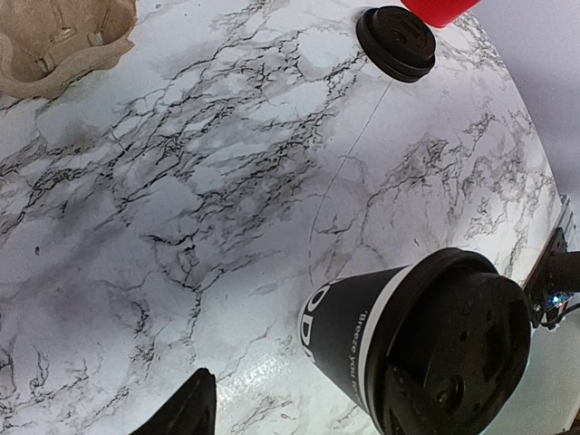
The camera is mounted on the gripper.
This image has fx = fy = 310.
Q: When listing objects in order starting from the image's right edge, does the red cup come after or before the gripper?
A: before
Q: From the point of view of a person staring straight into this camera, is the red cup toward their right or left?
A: left
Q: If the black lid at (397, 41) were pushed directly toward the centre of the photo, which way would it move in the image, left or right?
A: left
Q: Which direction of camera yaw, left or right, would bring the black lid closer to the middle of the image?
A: right
